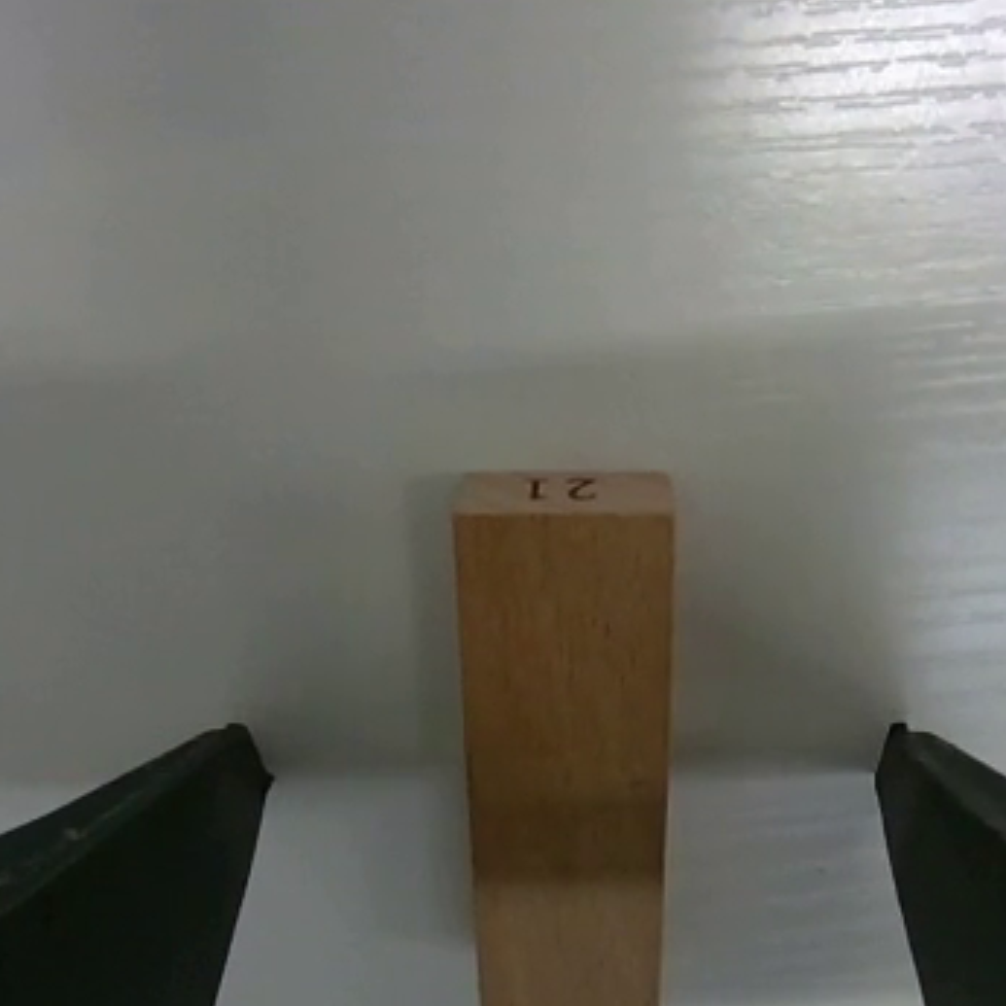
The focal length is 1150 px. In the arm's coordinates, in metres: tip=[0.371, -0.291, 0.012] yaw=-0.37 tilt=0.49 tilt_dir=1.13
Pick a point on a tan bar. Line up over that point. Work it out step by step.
Tan bar: pixel (567, 750)
Where the gripper would land: (562, 752)
Error right in the picture ≈ 0.000 m
Error up in the picture ≈ 0.008 m
Picture right, in the arm's axes = (cos(yaw), sin(yaw)) = (cos(-0.37), sin(-0.37)) = (0.932, -0.362)
Picture up, in the arm's axes = (-sin(yaw), cos(yaw)) = (0.362, 0.932)
Move = error right * picture right + error up * picture up = 0.000 * (0.932, -0.362) + 0.008 * (0.362, 0.932) = (0.003, 0.007) m
New position = tip + move = (0.371, -0.291) + (0.003, 0.007) = (0.374, -0.284) m
Length of the move = sqrt(0.003^2 + 0.007^2) = 0.008 m
Lined up to begin with (within 0.02 m)? 0.008 < 0.02, so yes
